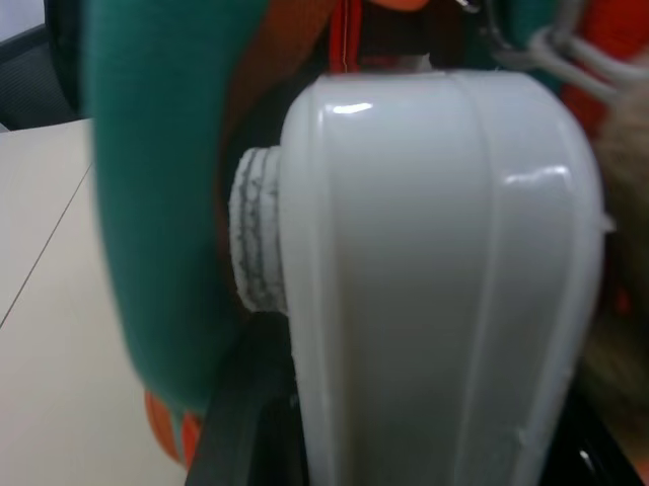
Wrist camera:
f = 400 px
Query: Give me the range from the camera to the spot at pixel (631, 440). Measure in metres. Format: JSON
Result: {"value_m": 0.063}
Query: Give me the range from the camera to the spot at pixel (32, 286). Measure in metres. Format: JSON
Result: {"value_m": 0.312}
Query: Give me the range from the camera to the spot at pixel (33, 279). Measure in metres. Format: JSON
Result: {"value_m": 0.316}
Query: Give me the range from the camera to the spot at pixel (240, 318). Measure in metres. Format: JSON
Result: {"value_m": 0.069}
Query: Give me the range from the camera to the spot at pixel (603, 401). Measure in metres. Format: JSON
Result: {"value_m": 0.065}
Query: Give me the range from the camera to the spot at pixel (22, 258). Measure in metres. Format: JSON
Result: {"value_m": 0.333}
